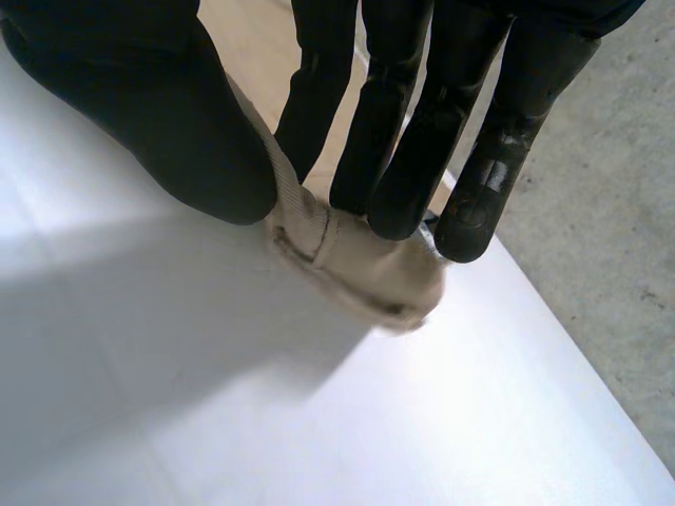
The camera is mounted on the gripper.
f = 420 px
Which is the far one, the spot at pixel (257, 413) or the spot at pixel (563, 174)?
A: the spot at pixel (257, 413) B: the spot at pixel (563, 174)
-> B: the spot at pixel (563, 174)
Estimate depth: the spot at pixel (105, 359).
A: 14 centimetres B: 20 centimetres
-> A: 14 centimetres
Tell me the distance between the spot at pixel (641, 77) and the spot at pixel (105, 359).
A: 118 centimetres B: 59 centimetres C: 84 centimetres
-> B: 59 centimetres
